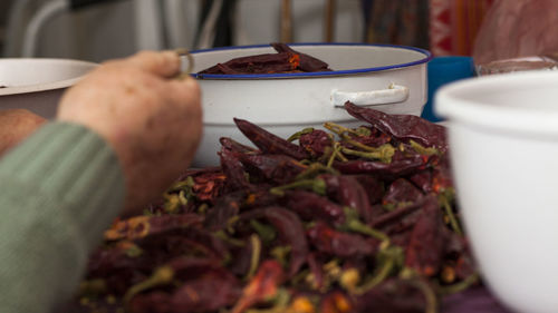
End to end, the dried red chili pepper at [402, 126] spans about 5.1 inches.
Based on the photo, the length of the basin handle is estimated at 3.7 inches.
